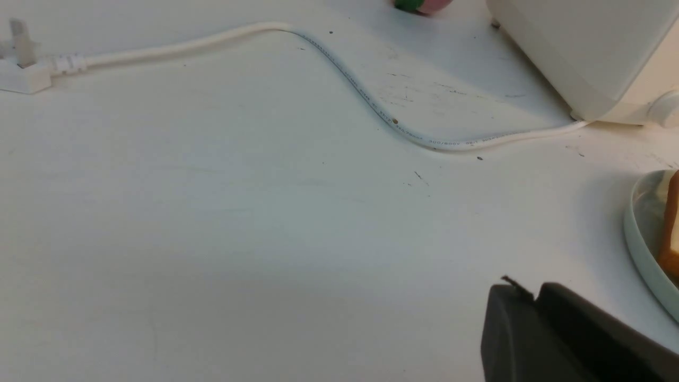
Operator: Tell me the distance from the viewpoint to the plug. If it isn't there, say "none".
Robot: Around 0.254 m.
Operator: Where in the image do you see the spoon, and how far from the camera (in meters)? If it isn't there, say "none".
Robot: none
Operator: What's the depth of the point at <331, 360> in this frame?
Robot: Around 0.199 m.
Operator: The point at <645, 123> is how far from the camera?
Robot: 0.425 m from the camera.
